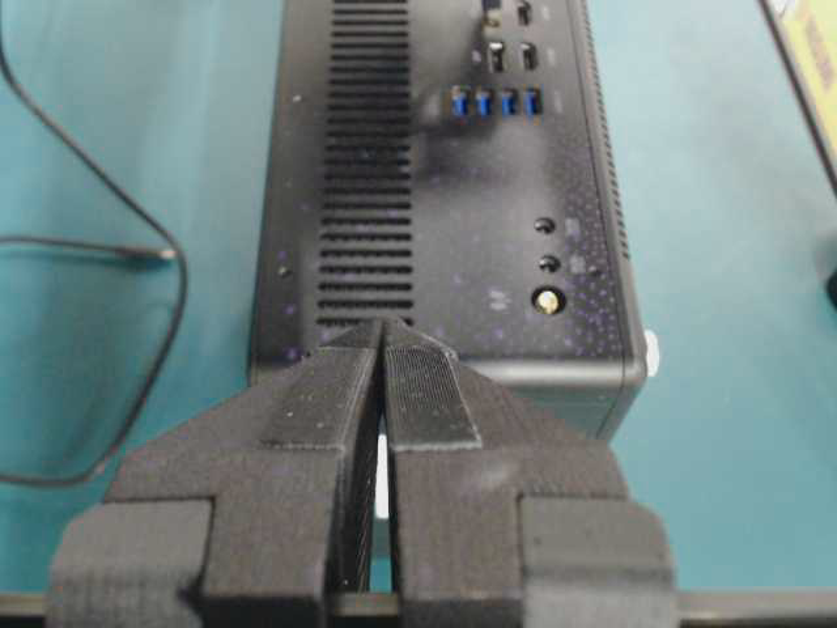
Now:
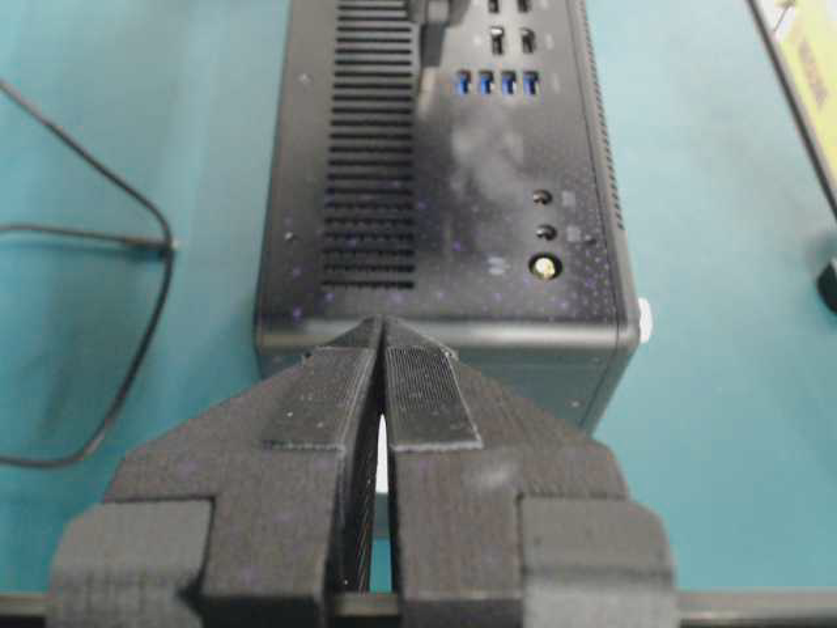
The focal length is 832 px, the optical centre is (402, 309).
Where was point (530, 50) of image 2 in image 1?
[531, 66]
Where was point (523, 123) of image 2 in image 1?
[524, 146]
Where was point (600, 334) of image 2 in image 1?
[606, 371]
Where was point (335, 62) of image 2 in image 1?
[329, 80]
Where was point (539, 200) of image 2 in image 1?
[542, 229]
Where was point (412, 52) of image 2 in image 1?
[410, 71]
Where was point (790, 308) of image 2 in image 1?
[799, 311]
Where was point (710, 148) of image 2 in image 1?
[717, 145]
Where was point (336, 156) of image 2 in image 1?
[332, 183]
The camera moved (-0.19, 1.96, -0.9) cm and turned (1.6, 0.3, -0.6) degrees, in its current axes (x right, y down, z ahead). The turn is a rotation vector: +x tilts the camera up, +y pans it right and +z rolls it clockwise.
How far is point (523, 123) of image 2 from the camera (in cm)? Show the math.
Match in image 1: (524, 146)
Lens distortion: small
Corrected for the turn = (524, 146) rotated by (-1.6, -0.3, 0.6) degrees = (521, 171)
Parallax in y = 171 − 123 = 48 px
Pixels from centre = 171 − 309 = -138 px
Depth = (focal length × move down − pixels from centre × move ahead) / parallax = (832 × 1.96 − (-138) × (-0.9)) / 48 = (1630.72 − 124.2) / 48 = 1506.52 / 48 = 31.4 cm
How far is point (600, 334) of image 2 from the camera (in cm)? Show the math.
Match in image 1: (606, 371)
Lens distortion: small
Corrected for the turn = (606, 371) rotated by (-1.6, -0.3, 0.6) degrees = (601, 396)
Parallax in y = 396 − 334 = 62 px
Pixels from centre = 396 − 309 = 87 px
Depth = (focal length × move down − pixels from centre × move ahead) / parallax = (832 × 1.96 − 87 × (-0.9)) / 62 = (1630.72 − (-78.3)) / 62 = 1709.02 / 62 = 27.6 cm
